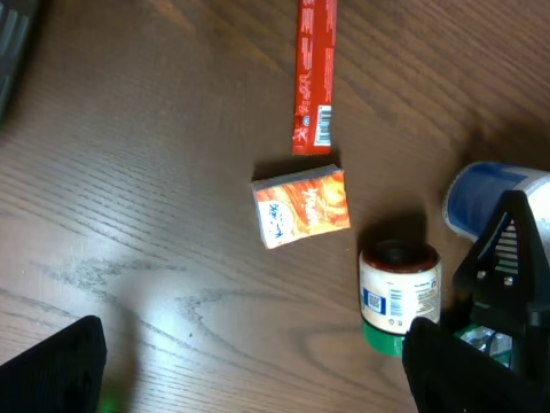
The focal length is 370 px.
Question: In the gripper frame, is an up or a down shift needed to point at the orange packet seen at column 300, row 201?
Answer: down

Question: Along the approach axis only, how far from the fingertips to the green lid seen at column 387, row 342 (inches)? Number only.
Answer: 6.5

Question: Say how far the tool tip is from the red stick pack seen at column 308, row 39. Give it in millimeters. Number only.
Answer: 252

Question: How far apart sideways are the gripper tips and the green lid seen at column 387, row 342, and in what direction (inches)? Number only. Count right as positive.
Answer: 4.6

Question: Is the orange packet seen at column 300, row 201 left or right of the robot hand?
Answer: right

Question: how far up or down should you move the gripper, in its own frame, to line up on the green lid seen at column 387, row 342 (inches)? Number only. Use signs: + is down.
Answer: 6.8

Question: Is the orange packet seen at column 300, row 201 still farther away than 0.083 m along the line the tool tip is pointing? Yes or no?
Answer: yes

